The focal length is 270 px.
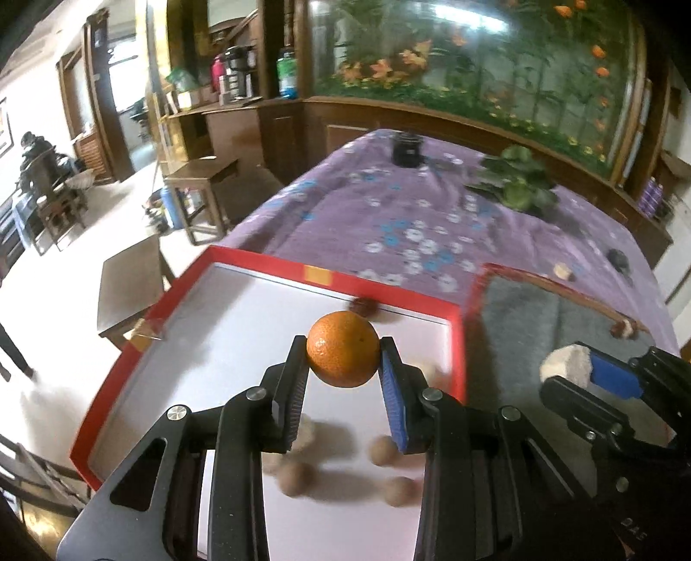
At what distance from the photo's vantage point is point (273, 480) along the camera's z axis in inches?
5.15

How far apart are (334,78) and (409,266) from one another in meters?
1.30

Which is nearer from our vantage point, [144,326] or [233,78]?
[144,326]

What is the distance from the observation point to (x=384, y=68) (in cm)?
95.9

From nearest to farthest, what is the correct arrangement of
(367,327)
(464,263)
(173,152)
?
(367,327) < (464,263) < (173,152)

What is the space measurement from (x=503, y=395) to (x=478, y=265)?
16.6 centimetres

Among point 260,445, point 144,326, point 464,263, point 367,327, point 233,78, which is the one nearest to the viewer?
point 260,445

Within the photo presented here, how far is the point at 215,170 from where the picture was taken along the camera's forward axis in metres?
1.13

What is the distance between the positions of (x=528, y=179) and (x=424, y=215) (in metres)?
0.21

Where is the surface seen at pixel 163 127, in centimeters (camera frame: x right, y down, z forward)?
(-125.5, -108.6, 131.9)

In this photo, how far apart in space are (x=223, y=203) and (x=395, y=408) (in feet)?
3.76

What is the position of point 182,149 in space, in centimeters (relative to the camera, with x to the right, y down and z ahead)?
(-116.1, -96.1, 150.8)

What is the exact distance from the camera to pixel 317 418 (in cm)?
16.7

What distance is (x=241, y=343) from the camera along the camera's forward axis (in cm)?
20.4

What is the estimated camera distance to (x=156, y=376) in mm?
169

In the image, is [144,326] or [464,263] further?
[464,263]

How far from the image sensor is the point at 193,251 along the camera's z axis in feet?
4.55

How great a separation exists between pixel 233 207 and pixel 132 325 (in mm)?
607

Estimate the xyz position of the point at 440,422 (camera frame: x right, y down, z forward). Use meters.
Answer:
(0.028, 0.040, 0.064)

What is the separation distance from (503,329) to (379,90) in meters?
1.28

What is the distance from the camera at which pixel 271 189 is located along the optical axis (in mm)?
1052

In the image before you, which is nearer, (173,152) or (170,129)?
(170,129)

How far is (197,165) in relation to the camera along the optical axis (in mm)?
1213
